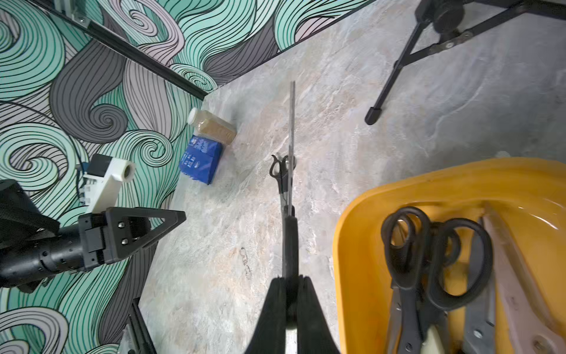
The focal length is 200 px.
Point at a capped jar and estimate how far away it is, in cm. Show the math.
Location: (211, 127)
Endpoints: (207, 138), (215, 115)
Span in pixels = √((215 - 207)² + (138 - 115)²) = 24 px
Actual span ≈ 5.4 cm
Distance = focal length × actual span / span in pixels = 200 × 5.4 / 24 = 45.0 cm
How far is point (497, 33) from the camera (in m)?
0.194
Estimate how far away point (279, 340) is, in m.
0.062
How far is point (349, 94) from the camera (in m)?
0.294
